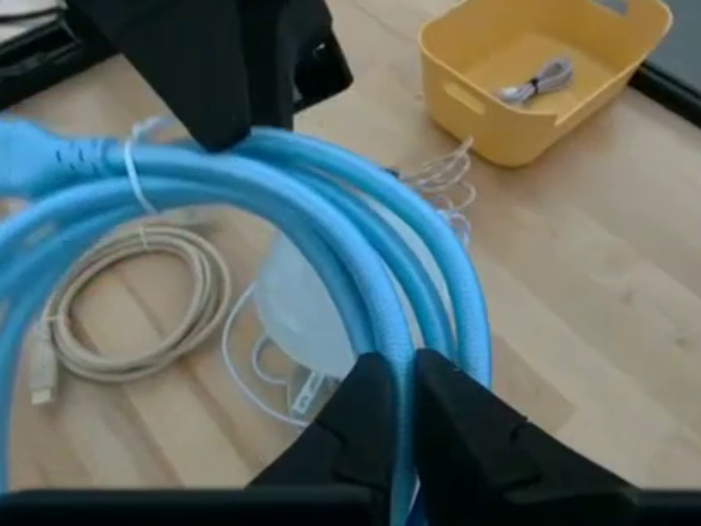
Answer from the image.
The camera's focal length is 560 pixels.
The camera sees pixel (277,66) at a depth of 15.8 cm.
The camera depth at pixel (454,219) is 47.4 cm.
Out of pixel (124,11) and pixel (404,442), the one further from the camera is pixel (124,11).
Looking through the camera, pixel (481,112) is about 46.3 cm away.
Comparing pixel (509,55) and pixel (627,477), the smaller distance from the camera belongs to pixel (627,477).
